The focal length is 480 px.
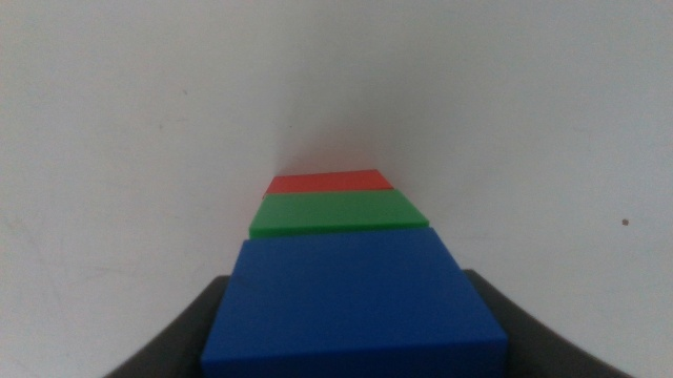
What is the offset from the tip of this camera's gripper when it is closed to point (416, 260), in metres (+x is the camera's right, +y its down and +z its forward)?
(0.018, -0.012, 0.008)

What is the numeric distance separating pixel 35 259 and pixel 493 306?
8.39 inches

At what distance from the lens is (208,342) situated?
91 millimetres

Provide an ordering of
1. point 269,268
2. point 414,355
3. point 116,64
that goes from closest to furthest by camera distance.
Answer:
1. point 414,355
2. point 269,268
3. point 116,64

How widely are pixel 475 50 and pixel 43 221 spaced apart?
21.7cm

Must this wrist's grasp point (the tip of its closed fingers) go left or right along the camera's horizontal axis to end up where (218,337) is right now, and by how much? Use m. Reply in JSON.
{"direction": "left", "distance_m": 0.027}

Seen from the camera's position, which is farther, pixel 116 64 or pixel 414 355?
pixel 116 64

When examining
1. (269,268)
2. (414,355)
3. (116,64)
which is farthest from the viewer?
(116,64)

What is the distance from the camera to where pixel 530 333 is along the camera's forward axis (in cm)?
8.5

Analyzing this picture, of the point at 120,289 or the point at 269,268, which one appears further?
the point at 120,289

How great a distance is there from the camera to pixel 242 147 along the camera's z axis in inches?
8.71

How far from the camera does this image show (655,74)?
0.780 feet

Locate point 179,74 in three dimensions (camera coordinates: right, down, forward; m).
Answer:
(-0.070, -0.052, 0.214)

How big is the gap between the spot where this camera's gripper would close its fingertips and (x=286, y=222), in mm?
46

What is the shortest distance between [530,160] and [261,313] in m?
0.183

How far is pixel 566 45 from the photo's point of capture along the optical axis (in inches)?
9.13

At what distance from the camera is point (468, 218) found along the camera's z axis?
0.237 m

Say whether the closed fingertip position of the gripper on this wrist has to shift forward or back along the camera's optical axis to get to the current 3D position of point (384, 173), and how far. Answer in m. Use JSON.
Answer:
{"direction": "forward", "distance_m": 0.111}

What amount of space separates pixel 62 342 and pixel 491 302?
216 millimetres

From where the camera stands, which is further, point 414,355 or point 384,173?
point 384,173

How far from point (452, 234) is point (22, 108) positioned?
0.207 m

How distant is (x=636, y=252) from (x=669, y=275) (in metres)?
0.024

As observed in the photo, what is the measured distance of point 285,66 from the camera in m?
0.218

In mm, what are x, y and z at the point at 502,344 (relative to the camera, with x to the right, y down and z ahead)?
(30, 28, 86)

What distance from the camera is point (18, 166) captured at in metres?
0.215

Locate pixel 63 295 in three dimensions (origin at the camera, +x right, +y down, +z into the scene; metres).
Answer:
(-0.128, 0.050, 0.226)

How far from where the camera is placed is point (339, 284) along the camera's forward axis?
0.373 feet
